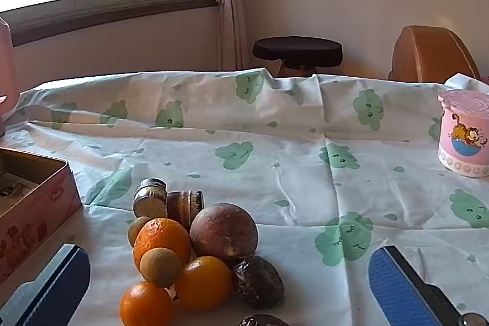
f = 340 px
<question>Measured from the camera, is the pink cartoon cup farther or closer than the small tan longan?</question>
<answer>farther</answer>
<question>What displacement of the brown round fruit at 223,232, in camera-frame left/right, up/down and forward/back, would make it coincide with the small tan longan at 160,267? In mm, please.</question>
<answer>left: 37 / down: 15 / back: 34</answer>
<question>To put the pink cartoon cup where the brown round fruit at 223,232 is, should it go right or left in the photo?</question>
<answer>left</answer>
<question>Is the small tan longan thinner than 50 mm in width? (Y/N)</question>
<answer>Y</answer>
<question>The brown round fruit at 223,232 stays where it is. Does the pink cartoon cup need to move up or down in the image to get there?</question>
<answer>down</answer>
